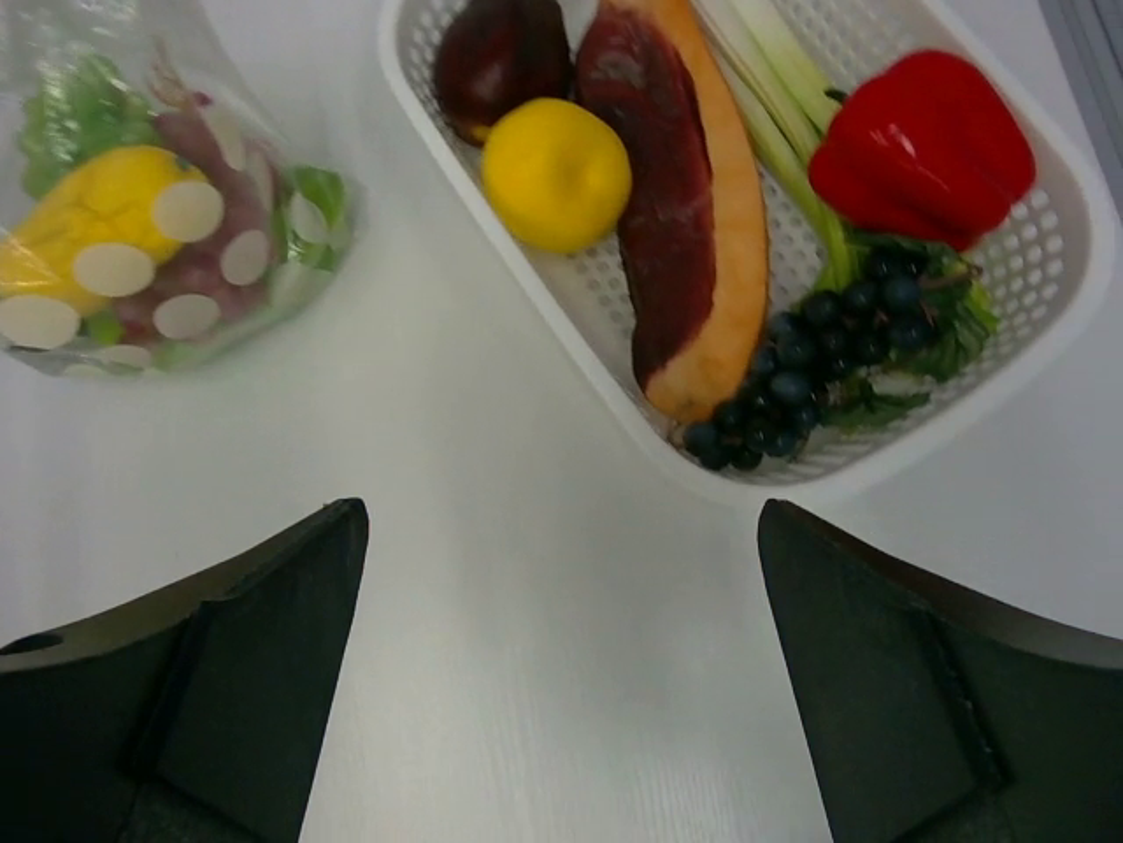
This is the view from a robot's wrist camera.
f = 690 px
need width of the red pepper at 925,157
Use inches. Roughly is fine. 3 inches.
distance the yellow fruit at 555,167 and the red pepper at 925,157
Use inches. Roughly is fine. 7 inches.
